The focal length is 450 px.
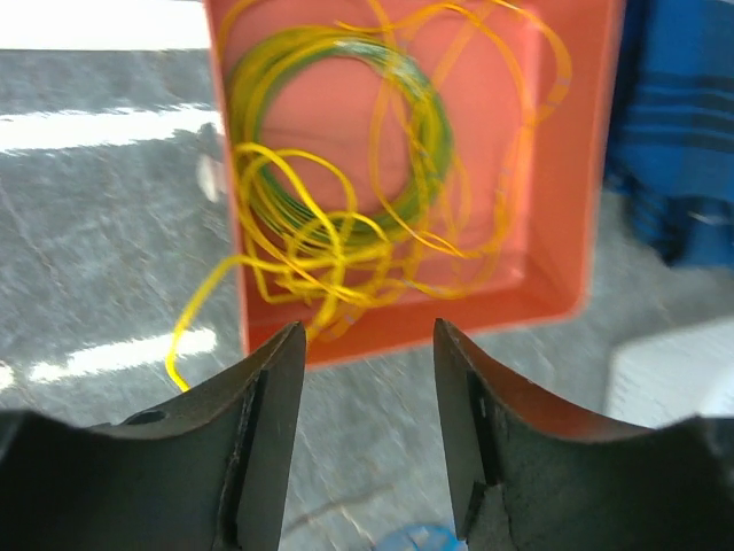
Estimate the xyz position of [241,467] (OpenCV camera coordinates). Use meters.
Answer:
(-0.023, 0.033, 0.077)

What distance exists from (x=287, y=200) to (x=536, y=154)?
0.528 ft

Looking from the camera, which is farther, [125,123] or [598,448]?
[125,123]

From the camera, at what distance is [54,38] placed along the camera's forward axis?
0.655 ft

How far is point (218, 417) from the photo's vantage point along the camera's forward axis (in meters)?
0.073

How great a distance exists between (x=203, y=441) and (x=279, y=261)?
0.177 meters

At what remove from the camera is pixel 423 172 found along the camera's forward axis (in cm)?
26.5

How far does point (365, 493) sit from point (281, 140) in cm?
25.1

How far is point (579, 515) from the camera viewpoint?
0.169 feet

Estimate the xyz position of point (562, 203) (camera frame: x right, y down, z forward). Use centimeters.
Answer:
(11.4, -4.4, 27.0)

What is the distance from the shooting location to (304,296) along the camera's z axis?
0.266 m

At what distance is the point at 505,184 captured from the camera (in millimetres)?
294

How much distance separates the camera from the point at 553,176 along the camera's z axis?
0.275 metres

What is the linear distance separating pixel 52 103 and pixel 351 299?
0.549 ft

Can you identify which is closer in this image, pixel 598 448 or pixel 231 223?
pixel 598 448

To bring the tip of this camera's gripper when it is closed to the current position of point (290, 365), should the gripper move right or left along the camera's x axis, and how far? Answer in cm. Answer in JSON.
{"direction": "left", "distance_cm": 2.0}

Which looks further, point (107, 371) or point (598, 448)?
point (107, 371)

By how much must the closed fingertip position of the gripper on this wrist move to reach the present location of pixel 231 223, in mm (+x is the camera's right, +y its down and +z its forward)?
(-76, -48, 96)

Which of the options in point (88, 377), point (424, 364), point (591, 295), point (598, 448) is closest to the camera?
point (598, 448)

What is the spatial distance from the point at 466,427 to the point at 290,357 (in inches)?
1.95

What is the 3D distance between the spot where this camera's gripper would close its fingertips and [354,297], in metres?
0.085

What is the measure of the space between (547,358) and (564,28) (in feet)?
0.754

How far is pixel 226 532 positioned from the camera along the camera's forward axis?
0.071 m

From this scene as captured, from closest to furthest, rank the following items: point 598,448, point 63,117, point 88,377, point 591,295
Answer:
point 598,448
point 63,117
point 88,377
point 591,295

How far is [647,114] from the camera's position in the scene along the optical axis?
0.245 metres

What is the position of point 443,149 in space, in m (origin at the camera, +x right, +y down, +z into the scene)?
(0.040, -0.074, 0.261)

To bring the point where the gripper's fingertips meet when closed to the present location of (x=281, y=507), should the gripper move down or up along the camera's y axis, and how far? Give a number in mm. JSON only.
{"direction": "down", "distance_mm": 38}
